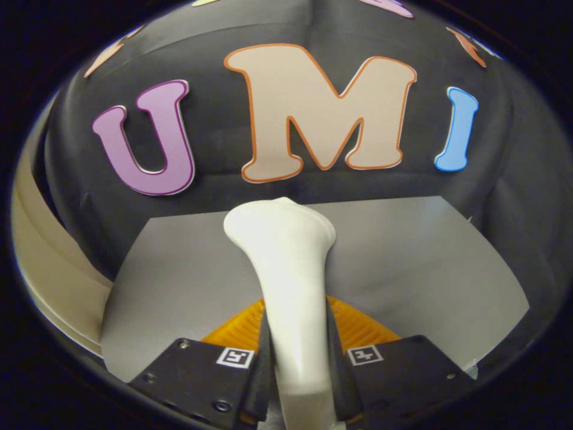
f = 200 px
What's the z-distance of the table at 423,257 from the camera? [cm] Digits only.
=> 18.1
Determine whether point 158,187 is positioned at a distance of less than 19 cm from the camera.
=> no
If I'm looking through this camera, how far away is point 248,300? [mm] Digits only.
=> 159
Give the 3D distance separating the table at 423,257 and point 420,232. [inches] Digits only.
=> 2.0
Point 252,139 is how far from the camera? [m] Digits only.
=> 0.328
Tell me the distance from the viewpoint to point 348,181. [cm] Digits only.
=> 41.9
